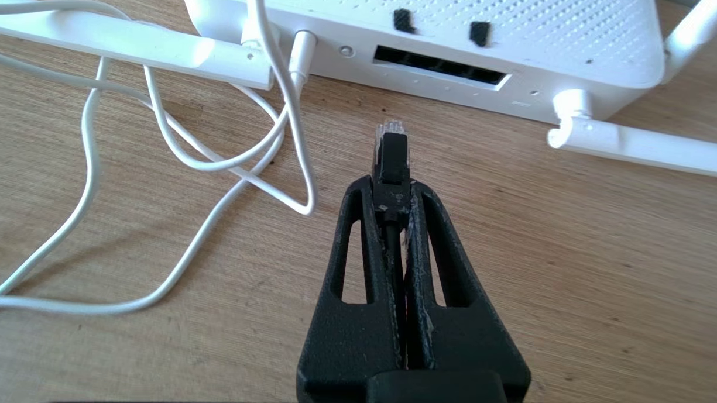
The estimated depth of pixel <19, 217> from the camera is 0.132 meters.
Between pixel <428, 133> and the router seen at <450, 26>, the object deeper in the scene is pixel <428, 133>.
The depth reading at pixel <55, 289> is 0.126 meters.
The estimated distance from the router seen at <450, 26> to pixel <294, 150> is 0.077 meters.
